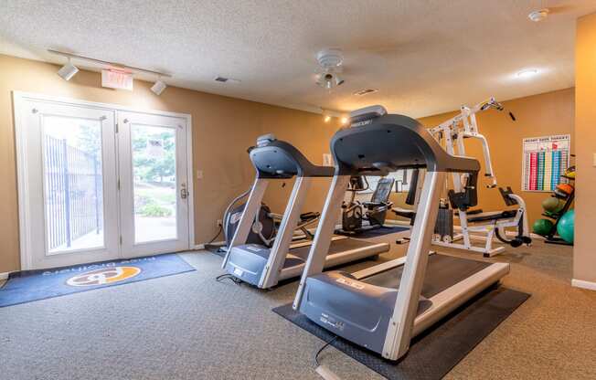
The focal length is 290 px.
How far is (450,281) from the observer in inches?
96.1

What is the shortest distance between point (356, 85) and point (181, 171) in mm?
3008

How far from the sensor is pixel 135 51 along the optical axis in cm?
322

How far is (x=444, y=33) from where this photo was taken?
291 cm

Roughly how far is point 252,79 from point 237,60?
643mm

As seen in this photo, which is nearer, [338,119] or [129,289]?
[129,289]

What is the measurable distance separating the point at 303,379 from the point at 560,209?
16.9 ft

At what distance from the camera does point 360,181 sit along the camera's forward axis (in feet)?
19.0

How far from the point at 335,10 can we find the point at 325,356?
105 inches

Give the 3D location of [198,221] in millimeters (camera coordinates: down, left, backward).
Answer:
(503, 1581, -4641)

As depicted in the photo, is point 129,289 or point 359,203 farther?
point 359,203

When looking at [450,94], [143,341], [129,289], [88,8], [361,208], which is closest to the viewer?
[143,341]

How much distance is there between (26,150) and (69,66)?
1104 mm

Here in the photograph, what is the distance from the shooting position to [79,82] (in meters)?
3.69

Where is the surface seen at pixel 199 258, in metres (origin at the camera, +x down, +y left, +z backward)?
(0.96, 1.37, -4.05)

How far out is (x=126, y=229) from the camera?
4055 millimetres

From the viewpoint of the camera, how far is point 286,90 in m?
4.73

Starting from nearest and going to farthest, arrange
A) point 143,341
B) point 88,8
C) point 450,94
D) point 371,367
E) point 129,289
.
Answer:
point 371,367 < point 143,341 < point 88,8 < point 129,289 < point 450,94

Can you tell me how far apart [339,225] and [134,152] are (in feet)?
13.8

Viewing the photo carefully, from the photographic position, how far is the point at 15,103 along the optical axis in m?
3.30

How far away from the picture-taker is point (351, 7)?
248cm

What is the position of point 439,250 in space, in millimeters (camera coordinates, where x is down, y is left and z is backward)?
(895, -2080, -4289)

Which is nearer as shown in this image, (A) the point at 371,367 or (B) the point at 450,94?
(A) the point at 371,367
